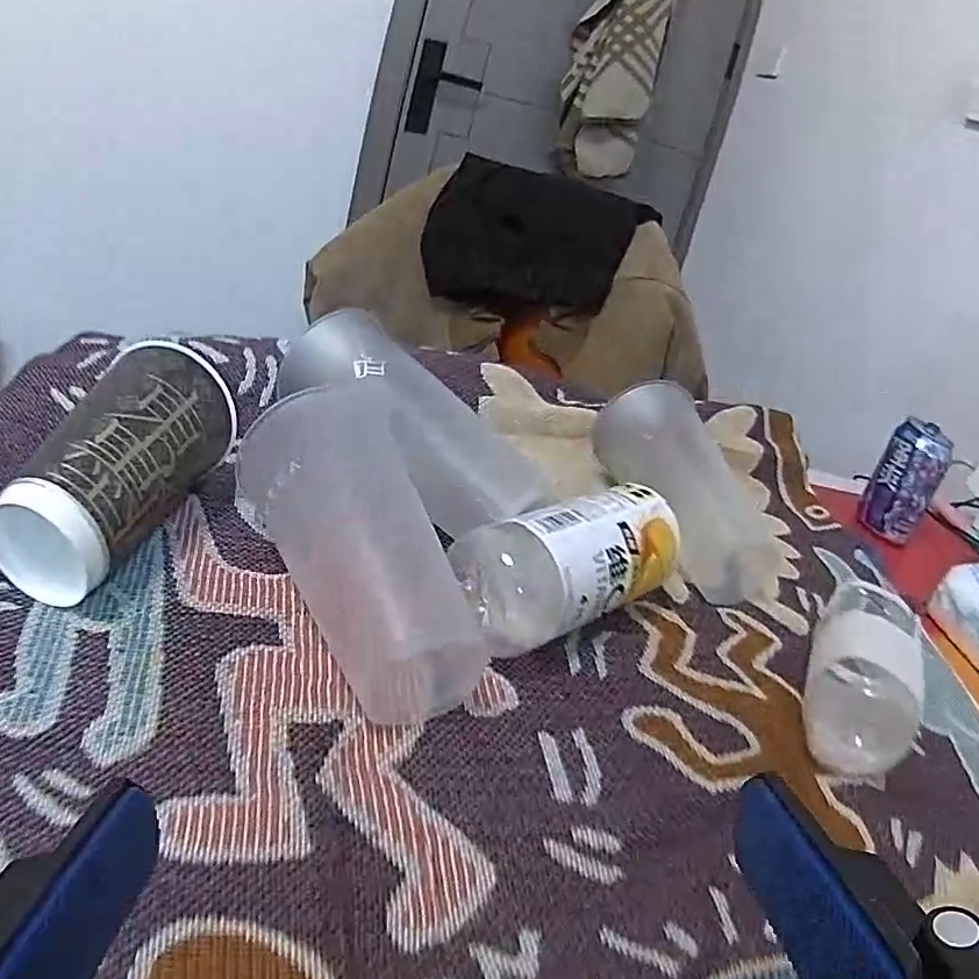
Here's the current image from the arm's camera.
Q1. If a flashlight at the frosted translucent plastic cup located at (322, 478) were aimed straight at the dark printed cup located at (154, 421), which way across the photo would its beam point, right or left?
A1. Left.

Q2. If this photo were flipped left-to-right, on which side would the dark printed cup located at (154, 421) appear, left or right?
A2. Right.

